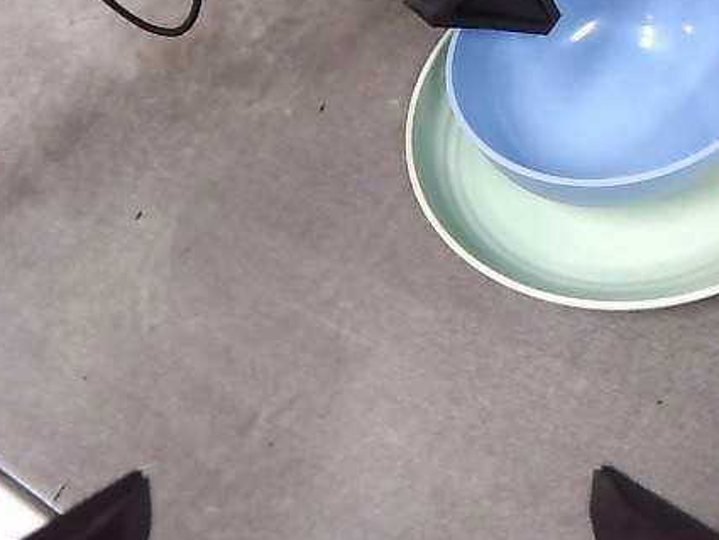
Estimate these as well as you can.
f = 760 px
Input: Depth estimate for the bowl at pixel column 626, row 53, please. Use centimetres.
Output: About 39 cm from the camera.
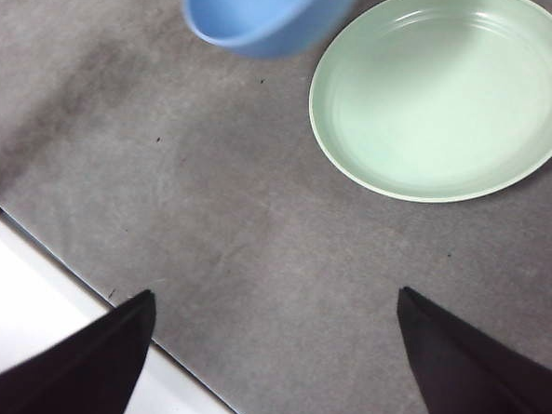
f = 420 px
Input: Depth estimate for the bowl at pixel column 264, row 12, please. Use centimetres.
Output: About 37 cm from the camera.
